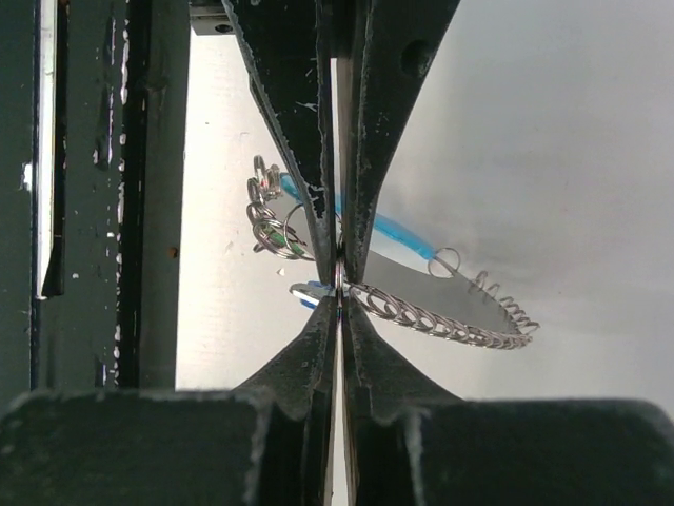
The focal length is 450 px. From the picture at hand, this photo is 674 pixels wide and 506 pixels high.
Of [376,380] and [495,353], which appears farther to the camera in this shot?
[495,353]

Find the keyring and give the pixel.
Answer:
(441, 322)

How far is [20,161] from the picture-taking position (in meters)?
0.306

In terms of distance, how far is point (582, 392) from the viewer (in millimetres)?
312

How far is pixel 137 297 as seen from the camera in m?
0.327

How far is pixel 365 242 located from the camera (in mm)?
143

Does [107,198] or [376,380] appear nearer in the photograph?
[376,380]

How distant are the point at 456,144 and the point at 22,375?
34.0 cm

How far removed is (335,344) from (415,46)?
70 millimetres

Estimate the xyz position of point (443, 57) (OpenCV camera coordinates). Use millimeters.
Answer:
(70, -128, 296)

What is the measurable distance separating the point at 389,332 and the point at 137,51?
0.842 ft

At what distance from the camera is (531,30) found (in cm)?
29.2

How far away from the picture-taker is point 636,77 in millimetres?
293

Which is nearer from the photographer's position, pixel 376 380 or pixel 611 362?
pixel 376 380

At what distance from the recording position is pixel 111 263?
31.3cm

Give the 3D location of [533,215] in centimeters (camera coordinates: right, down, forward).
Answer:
(13.3, -2.5, 30.2)

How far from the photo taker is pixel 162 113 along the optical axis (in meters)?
0.315

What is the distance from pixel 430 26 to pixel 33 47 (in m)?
0.310
